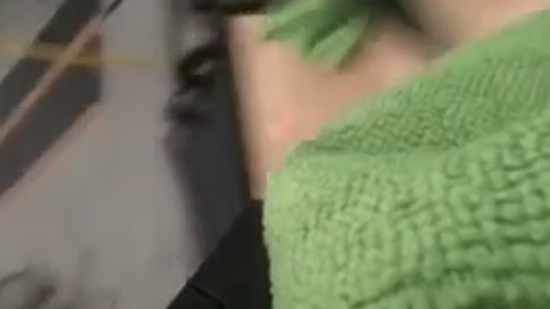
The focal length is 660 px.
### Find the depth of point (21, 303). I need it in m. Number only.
2.88

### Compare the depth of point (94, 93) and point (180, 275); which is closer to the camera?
point (180, 275)

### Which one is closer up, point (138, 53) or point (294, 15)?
point (294, 15)

